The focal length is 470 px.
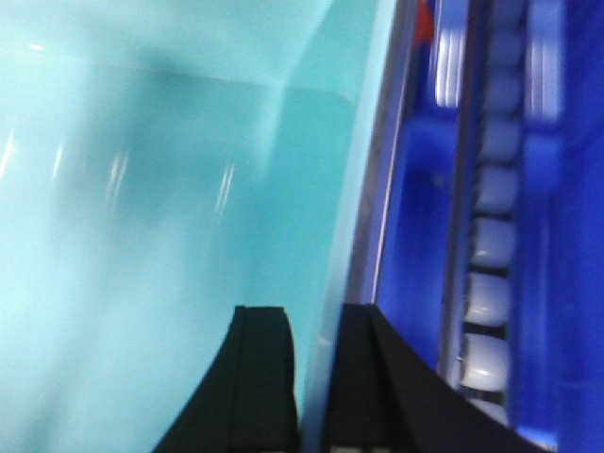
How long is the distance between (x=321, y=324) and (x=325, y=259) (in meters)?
0.12

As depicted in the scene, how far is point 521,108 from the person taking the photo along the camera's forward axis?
32.3cm

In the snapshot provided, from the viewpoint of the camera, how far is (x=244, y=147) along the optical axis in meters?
0.22

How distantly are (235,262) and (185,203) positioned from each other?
36 mm

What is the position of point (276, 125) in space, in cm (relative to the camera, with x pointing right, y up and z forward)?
(-1.2, 4.1, 22.4)

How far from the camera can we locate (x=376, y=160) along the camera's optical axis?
0.28 meters

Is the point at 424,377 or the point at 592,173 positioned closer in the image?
the point at 424,377

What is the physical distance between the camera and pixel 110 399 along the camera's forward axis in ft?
0.68

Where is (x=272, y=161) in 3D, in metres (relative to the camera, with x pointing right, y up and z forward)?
(-0.014, 0.023, 0.220)

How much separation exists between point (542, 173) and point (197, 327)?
0.23 metres

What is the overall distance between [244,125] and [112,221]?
0.07 metres

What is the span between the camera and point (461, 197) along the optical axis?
30.8 centimetres

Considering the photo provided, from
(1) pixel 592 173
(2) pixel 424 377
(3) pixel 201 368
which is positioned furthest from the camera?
(1) pixel 592 173

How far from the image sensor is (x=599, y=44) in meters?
0.28

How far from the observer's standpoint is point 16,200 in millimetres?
214

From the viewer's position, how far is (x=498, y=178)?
30.4 cm

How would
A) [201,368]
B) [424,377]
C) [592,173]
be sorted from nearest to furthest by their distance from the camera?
1. [424,377]
2. [201,368]
3. [592,173]

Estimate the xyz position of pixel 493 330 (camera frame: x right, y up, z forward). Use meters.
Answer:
(0.113, -0.070, 0.275)

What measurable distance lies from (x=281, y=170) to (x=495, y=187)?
0.16 meters

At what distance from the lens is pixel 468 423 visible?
0.07m

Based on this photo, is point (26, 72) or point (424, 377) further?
point (26, 72)

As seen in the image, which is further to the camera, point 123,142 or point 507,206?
point 507,206

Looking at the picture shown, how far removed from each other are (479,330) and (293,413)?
0.23 m
